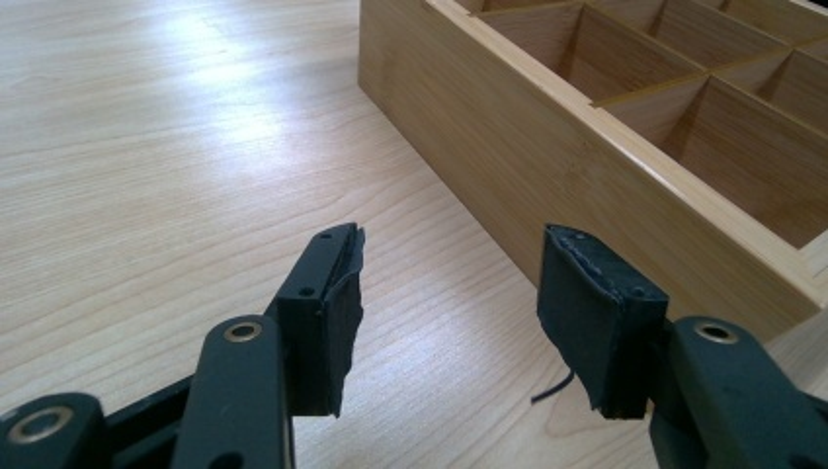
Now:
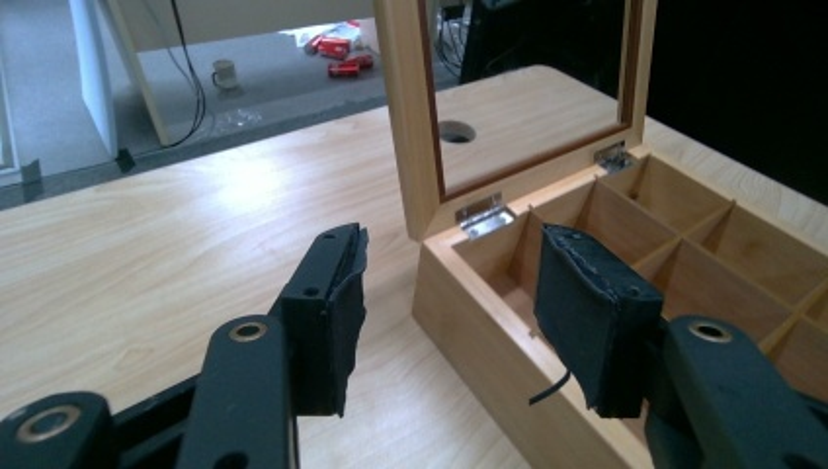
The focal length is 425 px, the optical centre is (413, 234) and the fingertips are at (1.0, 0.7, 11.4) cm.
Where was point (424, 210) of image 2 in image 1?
out of view
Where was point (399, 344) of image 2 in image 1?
[337, 102]
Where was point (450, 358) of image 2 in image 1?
[391, 113]
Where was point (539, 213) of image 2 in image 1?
out of view
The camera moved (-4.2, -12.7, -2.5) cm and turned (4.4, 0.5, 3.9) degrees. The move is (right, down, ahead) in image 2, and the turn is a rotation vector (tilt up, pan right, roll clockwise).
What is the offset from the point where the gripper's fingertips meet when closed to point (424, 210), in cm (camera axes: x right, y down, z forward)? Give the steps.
In image 1: out of view, so can't triangulate
Depth by eye ~ 24.4 cm
Right of the camera = (x - centre x) * depth / focal length = (424 - 413) * 24.4 / 425 = 0.6 cm
Down from the camera = (y - centre y) * depth / focal length = (210 - 234) * 24.4 / 425 = -1.4 cm
From the fingertips = (right, down, depth) - fingertips = (0.6, -1.4, 24.4) - (1.0, 0.7, 11.4) = (-0.4, -2.1, 13.0) cm
Between the fingers? no
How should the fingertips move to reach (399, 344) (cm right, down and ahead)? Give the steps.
In image 1: (337, 102)
Lens distortion: small
With the camera's turn undone = (337, 102) rotated by (-4.4, -0.5, -3.9) degrees = (327, 142)
Disparity in y = 142 - 344 = -202 px
Pixels from centre = 142 - 234 = -92 px
Depth = (focal length * move down - pixels from centre * move ahead) / disparity = (425 * (-12.7) - (-92) * (-2.5)) / (-202) = (-5397.5 - 230) / (-202) = -5627.5 / (-202) = 27.9 cm
Right of the camera = (x - centre x) * depth / focal length = (399 - 413) * 27.9 / 425 = -0.9 cm
Down from the camera = (y - centre y) * depth / focal length = (344 - 234) * 27.9 / 425 = 7.2 cm
From the fingertips = (right, down, depth) - fingertips = (-0.9, 7.2, 27.9) - (1.0, 0.7, 11.4) = (-1.9, 6.5, 16.5) cm
Between the fingers? no
